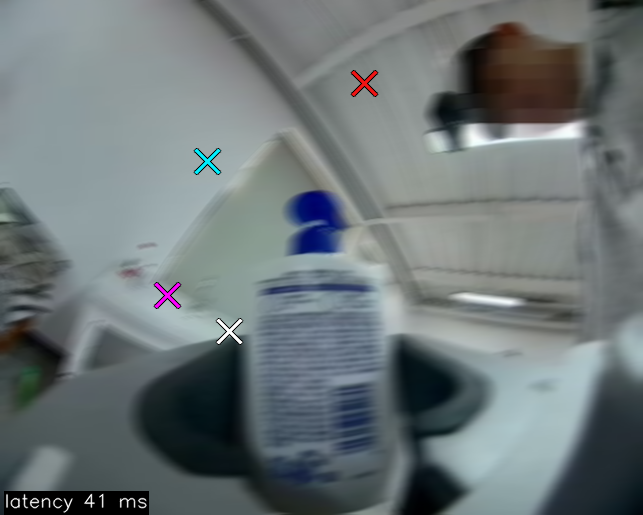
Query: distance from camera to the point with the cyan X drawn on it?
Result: roughly 41.0 inches
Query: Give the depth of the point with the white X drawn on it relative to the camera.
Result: roughly 44.3 inches
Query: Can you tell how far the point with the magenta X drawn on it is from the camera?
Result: roughly 35.5 inches
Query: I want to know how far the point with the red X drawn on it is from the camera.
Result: roughly 48.0 inches
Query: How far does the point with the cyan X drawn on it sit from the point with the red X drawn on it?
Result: roughly 57.0 inches
